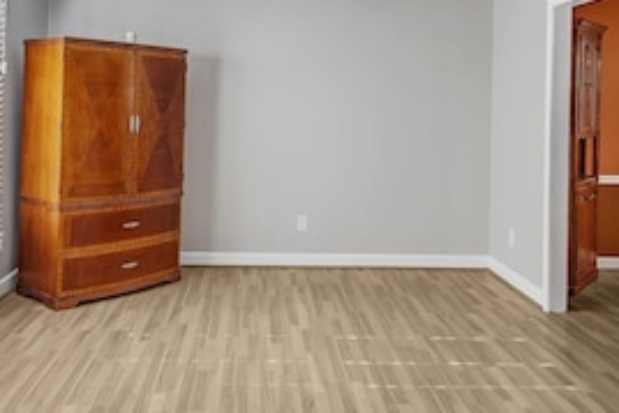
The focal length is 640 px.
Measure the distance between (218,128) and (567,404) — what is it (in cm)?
321

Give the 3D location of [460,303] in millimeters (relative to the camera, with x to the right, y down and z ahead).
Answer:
(1037, 630, 4622)

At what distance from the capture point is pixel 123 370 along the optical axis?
3311mm

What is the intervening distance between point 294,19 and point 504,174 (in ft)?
6.94

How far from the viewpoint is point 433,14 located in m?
5.24

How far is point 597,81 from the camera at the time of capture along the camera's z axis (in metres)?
4.86

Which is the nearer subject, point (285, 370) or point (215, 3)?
point (285, 370)

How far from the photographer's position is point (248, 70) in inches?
202

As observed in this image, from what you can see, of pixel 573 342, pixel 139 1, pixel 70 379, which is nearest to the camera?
pixel 70 379

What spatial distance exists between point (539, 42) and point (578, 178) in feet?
3.35

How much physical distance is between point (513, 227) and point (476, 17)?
1770 mm

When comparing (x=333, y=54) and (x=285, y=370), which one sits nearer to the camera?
(x=285, y=370)

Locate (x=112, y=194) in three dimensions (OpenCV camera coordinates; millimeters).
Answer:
(-1358, -104, 4326)

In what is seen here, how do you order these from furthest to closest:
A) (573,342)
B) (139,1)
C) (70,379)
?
1. (139,1)
2. (573,342)
3. (70,379)

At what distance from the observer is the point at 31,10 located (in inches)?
179

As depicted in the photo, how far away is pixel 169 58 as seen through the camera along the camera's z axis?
4.55m

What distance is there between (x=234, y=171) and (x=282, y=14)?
1.36m

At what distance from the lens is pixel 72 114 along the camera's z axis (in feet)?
13.3

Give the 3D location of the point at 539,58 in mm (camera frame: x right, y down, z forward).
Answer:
(1639, -1085, 4531)

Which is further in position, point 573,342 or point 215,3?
point 215,3

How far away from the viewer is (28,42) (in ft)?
13.8

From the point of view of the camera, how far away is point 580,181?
4.75 metres

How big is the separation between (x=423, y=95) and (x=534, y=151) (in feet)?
3.52
